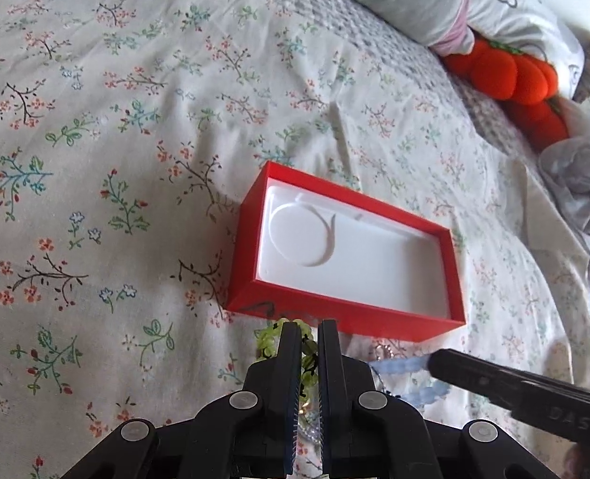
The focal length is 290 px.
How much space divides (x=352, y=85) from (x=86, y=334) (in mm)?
429

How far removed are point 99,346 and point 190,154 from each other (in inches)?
6.58

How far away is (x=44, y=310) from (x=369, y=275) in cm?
22.8

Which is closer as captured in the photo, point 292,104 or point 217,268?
point 217,268

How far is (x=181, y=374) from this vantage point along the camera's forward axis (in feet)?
0.65

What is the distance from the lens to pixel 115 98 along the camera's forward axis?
0.836ft

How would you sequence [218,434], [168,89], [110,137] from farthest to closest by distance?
1. [168,89]
2. [110,137]
3. [218,434]

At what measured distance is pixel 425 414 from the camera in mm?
260

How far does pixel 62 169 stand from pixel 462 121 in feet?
1.97

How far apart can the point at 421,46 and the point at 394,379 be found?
2.550 ft

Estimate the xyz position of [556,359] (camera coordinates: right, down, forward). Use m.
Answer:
(0.383, 0.180, 0.384)

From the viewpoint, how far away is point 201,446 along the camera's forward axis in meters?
0.06

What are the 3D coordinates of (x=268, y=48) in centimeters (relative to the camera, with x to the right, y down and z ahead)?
(-3.6, -24.1, 39.2)

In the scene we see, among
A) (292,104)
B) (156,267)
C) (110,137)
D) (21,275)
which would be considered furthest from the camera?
(292,104)

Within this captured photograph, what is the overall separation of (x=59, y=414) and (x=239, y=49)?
41.2cm

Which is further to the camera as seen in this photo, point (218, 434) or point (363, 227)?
point (363, 227)

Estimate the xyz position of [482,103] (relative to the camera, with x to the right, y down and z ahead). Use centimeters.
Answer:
(46.2, -34.0, 72.7)

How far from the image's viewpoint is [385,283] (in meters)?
0.26

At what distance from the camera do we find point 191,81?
31.8cm

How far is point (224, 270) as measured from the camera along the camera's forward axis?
24.3 cm

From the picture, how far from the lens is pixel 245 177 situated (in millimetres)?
291

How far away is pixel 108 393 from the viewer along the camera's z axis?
166 millimetres
